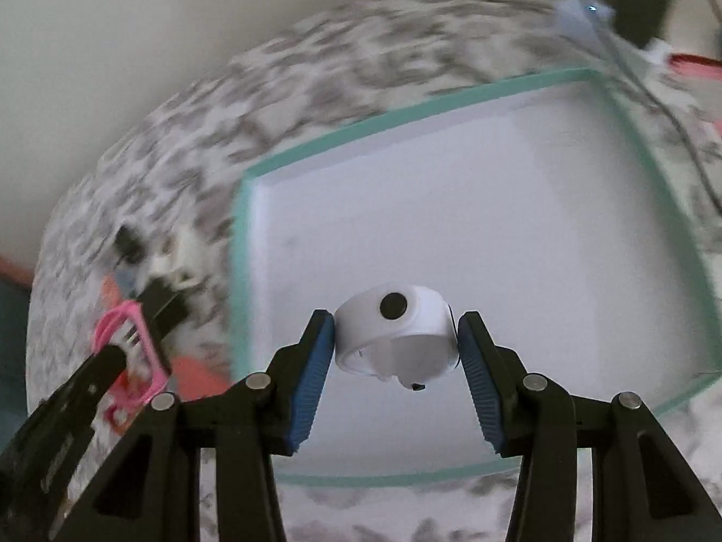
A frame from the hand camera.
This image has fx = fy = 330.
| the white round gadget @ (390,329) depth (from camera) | 0.101 m |
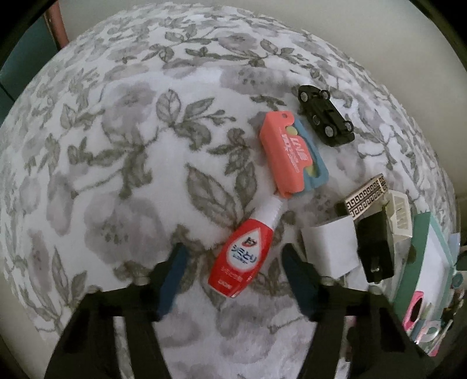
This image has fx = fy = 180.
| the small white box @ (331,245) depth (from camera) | 0.108 m |
